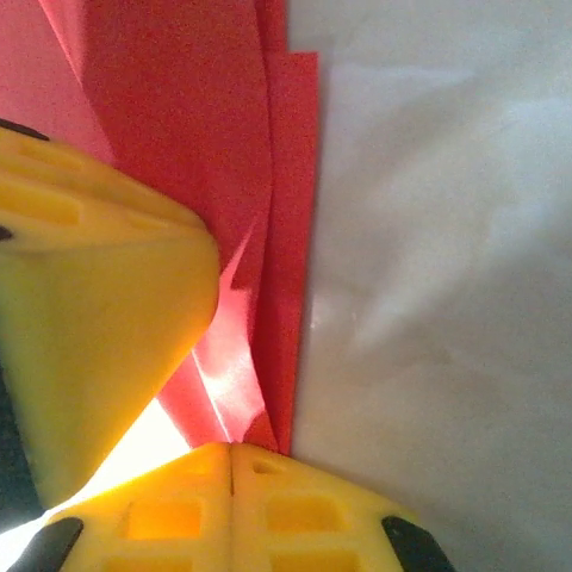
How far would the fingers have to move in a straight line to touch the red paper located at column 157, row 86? ~2.8 in.
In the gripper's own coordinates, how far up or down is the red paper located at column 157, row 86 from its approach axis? Up: 2.7 in.
